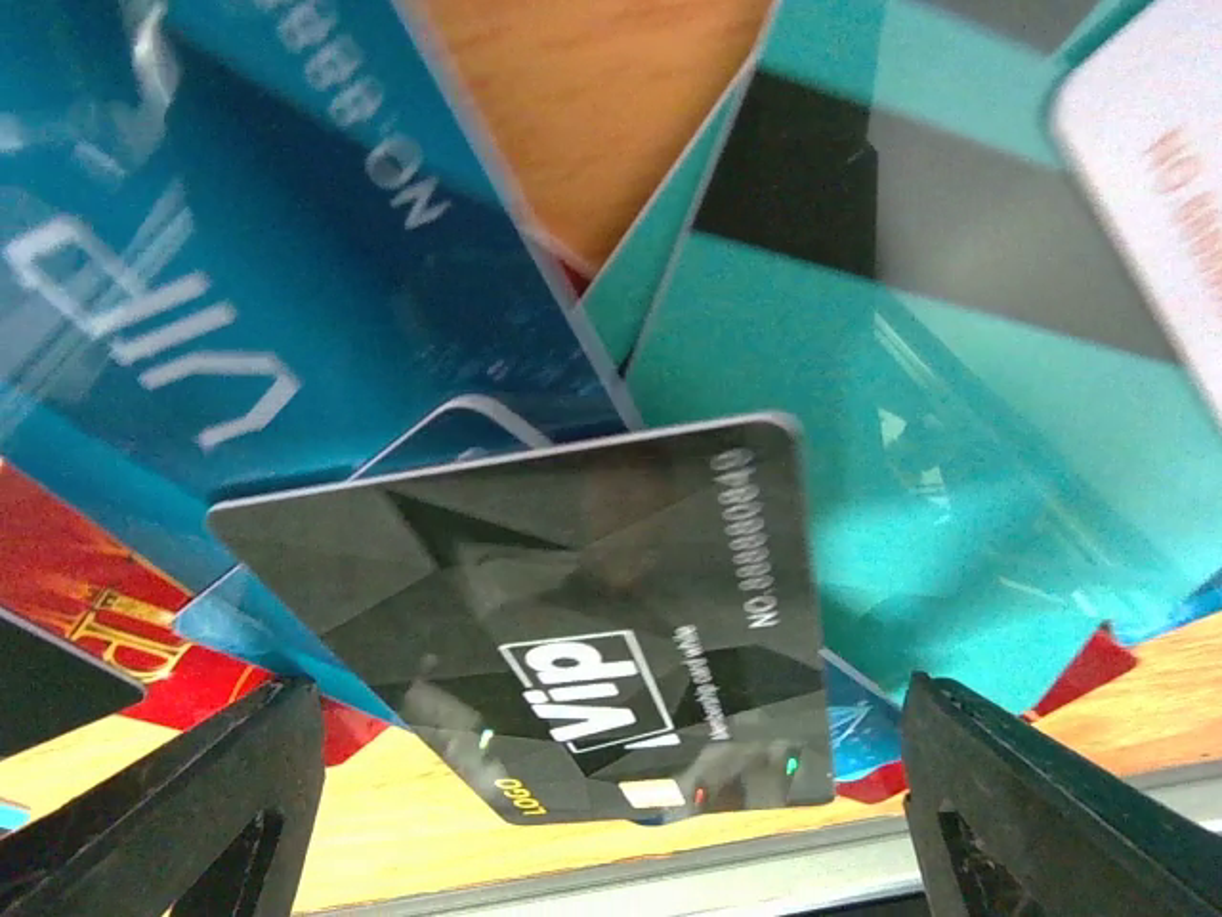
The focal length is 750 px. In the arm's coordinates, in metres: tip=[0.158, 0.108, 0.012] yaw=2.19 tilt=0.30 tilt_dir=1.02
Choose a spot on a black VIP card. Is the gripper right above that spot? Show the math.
Black VIP card: at (587, 619)
Where the gripper would land: (608, 701)
Offset right in the picture ≈ -0.003 m
Offset up in the picture ≈ 0.018 m
Picture right, in the arm's axes = (cos(yaw), sin(yaw)) = (cos(2.19), sin(2.19)) = (-0.580, 0.814)
Picture up, in the arm's axes = (-sin(yaw), cos(yaw)) = (-0.814, -0.580)
Move = offset right × picture right + offset up × picture up = -0.003 × (-0.580, 0.814) + 0.018 × (-0.814, -0.580) = (-0.013, -0.013) m
Goal = tip + move = (0.158, 0.108) + (-0.013, -0.013) = (0.145, 0.095) m
Length of the move = √((-0.013)² + (-0.013)²) = 0.018 m
Lined up (within 0.02 m)? 0.018 < 0.02, so yes
